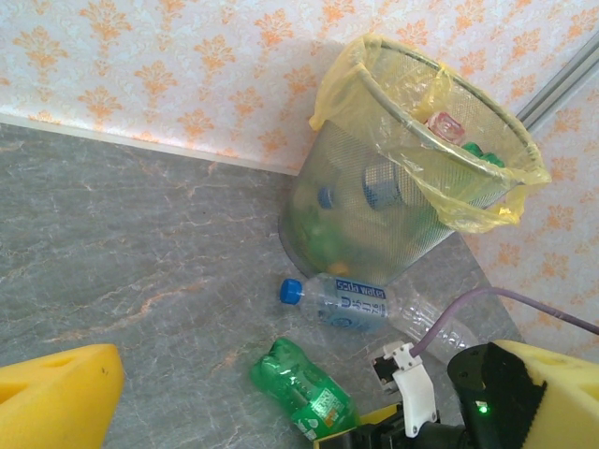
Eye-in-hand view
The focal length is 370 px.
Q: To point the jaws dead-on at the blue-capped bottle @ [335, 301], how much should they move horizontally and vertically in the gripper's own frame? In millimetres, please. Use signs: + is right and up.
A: 46, -220
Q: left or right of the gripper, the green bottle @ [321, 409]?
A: right
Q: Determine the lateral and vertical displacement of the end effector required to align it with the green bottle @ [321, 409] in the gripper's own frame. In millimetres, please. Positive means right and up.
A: 23, -258
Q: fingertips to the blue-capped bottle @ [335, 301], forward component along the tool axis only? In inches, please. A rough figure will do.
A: 12
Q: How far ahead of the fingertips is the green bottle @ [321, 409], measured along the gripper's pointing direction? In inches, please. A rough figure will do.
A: 7
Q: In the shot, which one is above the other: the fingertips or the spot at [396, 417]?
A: the fingertips
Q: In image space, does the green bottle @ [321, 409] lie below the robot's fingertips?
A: yes
